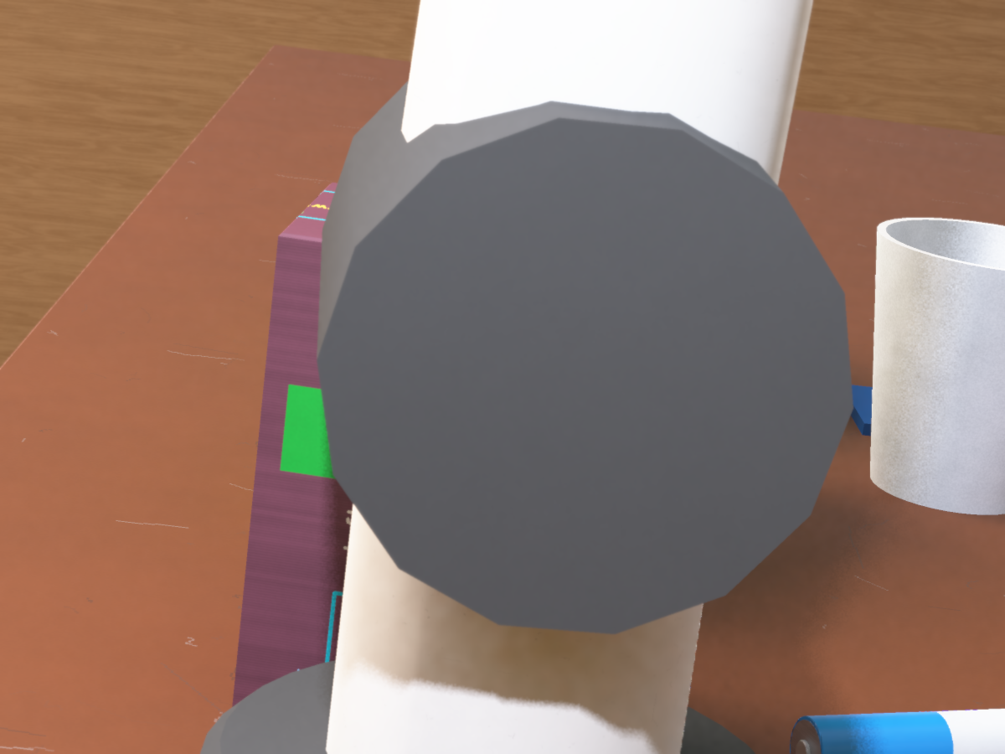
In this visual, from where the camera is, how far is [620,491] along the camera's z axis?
446 millimetres

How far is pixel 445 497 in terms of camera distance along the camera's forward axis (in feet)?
1.459

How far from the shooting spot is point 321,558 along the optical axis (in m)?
0.592

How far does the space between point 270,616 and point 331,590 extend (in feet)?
0.057

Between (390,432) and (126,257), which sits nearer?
(390,432)

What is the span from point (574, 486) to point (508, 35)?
0.084 meters

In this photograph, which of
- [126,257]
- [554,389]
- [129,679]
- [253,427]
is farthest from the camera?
[126,257]

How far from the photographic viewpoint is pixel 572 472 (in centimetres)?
44.5

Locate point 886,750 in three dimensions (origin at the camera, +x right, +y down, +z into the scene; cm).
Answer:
(9.7, 9.4, 60.6)

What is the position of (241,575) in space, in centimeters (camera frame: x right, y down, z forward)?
(-7.6, 5.8, 70.3)

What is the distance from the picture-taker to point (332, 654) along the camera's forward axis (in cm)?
59.9

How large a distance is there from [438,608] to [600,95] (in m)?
0.107

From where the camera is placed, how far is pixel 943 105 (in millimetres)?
3563

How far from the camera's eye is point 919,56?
3538mm

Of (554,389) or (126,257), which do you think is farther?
(126,257)

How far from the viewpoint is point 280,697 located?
53.8 centimetres

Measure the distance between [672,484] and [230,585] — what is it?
27.5 centimetres

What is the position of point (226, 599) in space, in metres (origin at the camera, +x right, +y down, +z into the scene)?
(-0.078, 0.063, 0.684)

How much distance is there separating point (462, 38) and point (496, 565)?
3.89 inches

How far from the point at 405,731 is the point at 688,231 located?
0.399 feet

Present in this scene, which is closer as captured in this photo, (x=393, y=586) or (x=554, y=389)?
(x=554, y=389)

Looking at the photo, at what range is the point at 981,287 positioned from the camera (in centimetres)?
81.2

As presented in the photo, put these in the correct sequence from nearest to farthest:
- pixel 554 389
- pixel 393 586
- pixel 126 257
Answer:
1. pixel 554 389
2. pixel 393 586
3. pixel 126 257
